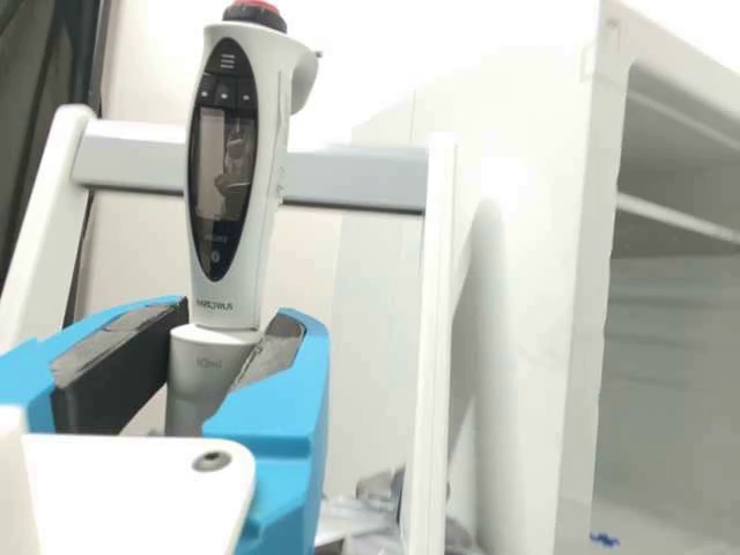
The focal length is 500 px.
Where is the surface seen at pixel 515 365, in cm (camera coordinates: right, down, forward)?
(9.5, 6.0, 34.2)

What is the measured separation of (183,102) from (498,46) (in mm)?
975

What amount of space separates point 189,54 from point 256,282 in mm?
1237

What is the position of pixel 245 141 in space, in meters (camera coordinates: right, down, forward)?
(-0.030, -0.032, 0.118)

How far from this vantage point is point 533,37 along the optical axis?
36.2 centimetres

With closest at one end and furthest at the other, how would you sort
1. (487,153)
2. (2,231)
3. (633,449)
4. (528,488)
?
(528,488), (487,153), (633,449), (2,231)

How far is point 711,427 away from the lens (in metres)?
0.498

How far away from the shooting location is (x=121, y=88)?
1.182m

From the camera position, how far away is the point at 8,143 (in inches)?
41.62

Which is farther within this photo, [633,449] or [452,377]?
[633,449]

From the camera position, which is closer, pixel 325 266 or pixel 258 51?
pixel 258 51

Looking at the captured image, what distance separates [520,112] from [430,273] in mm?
139

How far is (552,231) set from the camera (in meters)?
0.331

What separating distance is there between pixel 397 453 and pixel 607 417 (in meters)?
0.293

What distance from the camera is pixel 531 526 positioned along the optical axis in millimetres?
320

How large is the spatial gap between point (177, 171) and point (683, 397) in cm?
52.3

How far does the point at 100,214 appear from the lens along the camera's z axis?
1164mm

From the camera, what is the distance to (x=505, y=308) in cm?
35.6

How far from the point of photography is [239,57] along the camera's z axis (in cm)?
11.4

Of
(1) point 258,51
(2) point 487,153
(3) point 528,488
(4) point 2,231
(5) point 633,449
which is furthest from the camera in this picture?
(4) point 2,231

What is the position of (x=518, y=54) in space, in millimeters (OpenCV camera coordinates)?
(106, -164, 375)

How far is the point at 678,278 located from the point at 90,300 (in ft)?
3.771

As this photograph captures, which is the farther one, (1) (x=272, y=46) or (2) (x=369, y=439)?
(2) (x=369, y=439)
